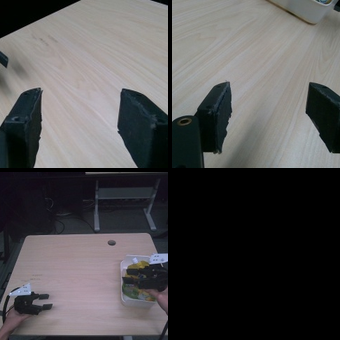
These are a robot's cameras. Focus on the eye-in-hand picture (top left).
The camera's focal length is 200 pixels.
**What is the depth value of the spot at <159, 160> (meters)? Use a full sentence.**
The estimated depth of the spot at <159, 160> from the camera is 0.078 m.

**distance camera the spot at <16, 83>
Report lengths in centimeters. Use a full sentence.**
The spot at <16, 83> is at a depth of 43.1 cm.

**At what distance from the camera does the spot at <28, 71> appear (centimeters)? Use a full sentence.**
Relative to the camera, the spot at <28, 71> sits at a depth of 45.5 cm.

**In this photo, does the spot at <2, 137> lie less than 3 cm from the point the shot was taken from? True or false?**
False

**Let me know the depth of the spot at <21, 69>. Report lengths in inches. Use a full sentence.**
Relative to the camera, the spot at <21, 69> sits at a depth of 18.3 in.

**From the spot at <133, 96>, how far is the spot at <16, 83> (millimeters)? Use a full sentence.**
distance from the spot at <133, 96> to the spot at <16, 83> is roughly 380 mm

